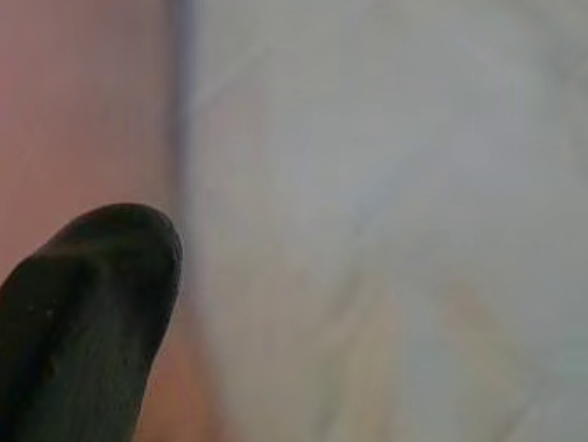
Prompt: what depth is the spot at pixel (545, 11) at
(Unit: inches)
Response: 14.9 in

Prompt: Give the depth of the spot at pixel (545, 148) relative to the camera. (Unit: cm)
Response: 31.7 cm

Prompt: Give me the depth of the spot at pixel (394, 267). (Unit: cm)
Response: 29.7 cm

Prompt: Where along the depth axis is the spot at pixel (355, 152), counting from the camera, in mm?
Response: 331 mm

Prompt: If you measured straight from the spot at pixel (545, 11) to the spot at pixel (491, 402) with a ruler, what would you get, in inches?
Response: 8.8 in

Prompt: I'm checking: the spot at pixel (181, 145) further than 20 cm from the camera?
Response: Yep

